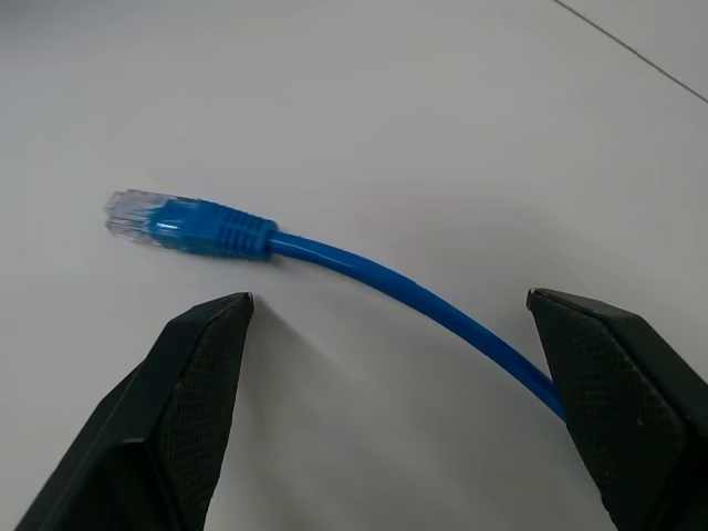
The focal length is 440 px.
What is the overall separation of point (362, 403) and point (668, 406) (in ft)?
0.20

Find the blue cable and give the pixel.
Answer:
(333, 260)

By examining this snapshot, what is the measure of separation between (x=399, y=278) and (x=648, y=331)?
0.163 feet

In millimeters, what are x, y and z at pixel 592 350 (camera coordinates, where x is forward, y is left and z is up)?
(74, -42, -14)

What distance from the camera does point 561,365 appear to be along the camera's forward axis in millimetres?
86

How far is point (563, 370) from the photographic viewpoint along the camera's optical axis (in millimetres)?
85

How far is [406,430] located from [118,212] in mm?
88

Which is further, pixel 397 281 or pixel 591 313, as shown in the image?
pixel 397 281

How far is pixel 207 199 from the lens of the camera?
11.7 centimetres

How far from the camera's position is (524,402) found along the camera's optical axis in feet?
0.33

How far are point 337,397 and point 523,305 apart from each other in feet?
0.16

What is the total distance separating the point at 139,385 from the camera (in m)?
0.06

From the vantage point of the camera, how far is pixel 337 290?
0.11 meters

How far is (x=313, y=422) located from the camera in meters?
0.10

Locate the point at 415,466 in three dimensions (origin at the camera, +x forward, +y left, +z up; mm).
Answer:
(96, -15, -45)

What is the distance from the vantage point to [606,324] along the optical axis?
0.07 metres

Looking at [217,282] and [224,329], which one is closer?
[224,329]
